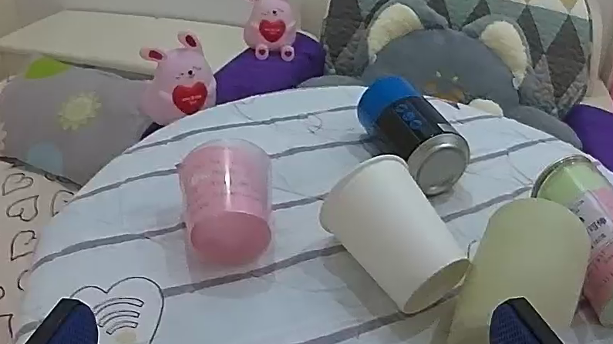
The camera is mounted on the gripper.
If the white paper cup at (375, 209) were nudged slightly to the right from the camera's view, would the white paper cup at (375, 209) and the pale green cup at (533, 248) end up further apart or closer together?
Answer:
closer together
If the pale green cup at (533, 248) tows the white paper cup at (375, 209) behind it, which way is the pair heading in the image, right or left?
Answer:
right
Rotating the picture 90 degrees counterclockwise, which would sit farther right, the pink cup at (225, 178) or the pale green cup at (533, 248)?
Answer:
the pale green cup
